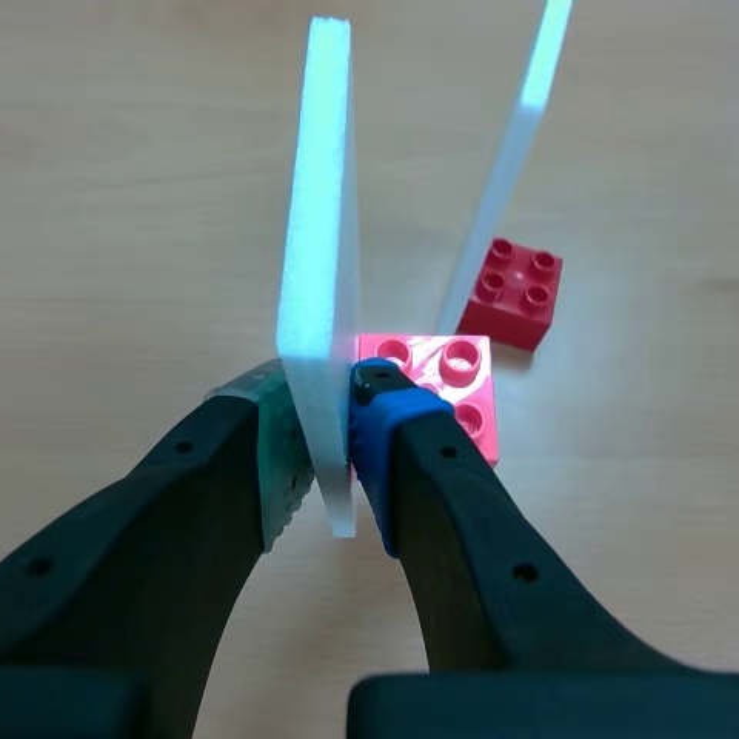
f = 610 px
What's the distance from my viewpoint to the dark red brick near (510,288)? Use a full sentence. In camera coordinates, the dark red brick near (510,288) has a depth of 22cm.
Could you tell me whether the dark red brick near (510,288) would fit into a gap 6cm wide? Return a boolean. True
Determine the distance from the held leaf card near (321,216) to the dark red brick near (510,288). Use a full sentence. The distance separating the held leaf card near (321,216) and the dark red brick near (510,288) is roughly 15cm.
